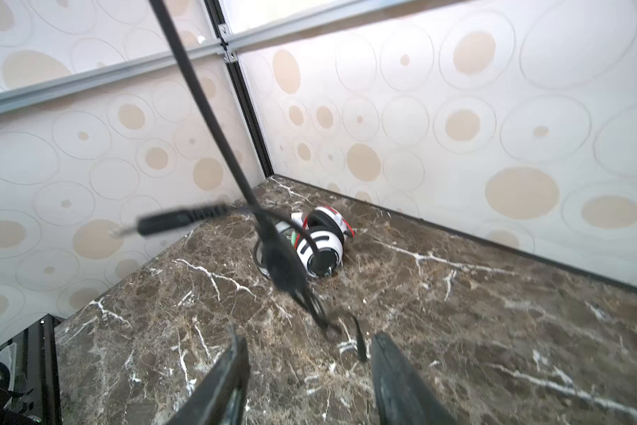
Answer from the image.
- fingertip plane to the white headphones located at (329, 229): 0.354 m.
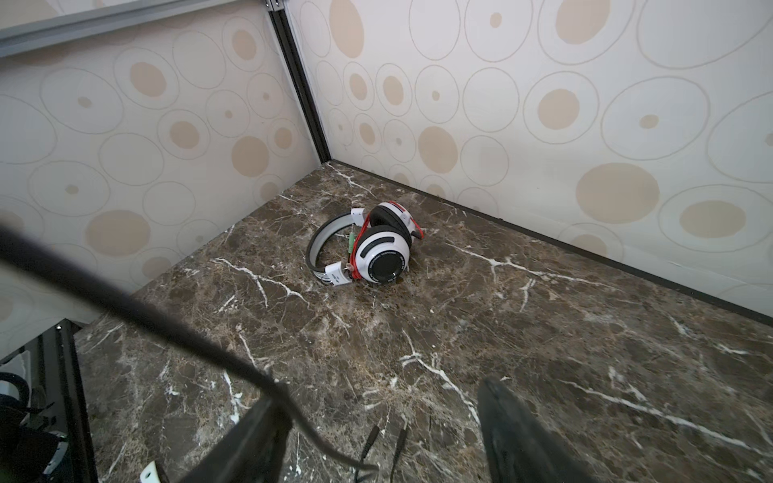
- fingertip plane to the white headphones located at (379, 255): 0.324 m.
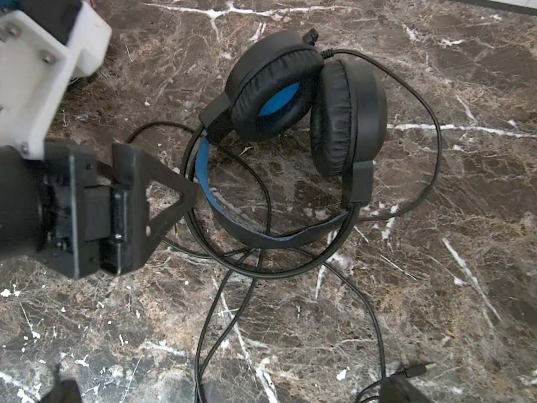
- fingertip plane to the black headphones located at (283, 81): 0.229 m.
